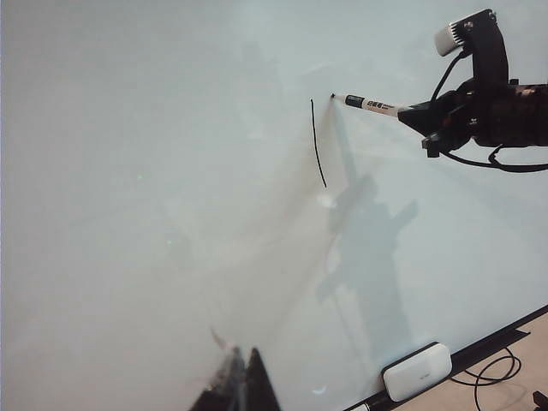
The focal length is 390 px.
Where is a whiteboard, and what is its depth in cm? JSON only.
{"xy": [129, 171], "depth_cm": 50.4}
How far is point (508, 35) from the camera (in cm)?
63.3
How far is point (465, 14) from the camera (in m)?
0.597
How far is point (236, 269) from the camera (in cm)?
57.4
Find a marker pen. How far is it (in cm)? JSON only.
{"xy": [368, 104], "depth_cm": 54.0}
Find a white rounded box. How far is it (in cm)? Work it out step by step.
Pixel: (417, 371)
Opposite edges: (385, 389), (450, 355)
Apparent size = √((450 - 385)² + (389 - 355)²) = 73 px
Real size ≈ 13.5 cm
Depth = focal length × real size / apparent size = 390 × 13.5 / 73 = 72.1 cm
